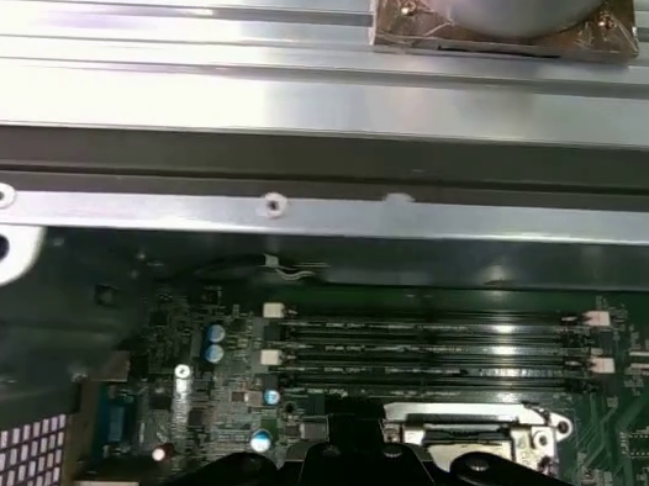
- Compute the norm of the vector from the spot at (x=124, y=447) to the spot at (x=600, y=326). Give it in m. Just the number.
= 0.223
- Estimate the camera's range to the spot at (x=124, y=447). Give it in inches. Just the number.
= 8.6
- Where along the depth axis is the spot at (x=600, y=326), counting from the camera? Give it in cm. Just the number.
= 22.4
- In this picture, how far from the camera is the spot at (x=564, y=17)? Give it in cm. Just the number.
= 27.8
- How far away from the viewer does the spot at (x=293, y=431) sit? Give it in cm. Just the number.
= 22.5
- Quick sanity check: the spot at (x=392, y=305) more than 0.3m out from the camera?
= No.
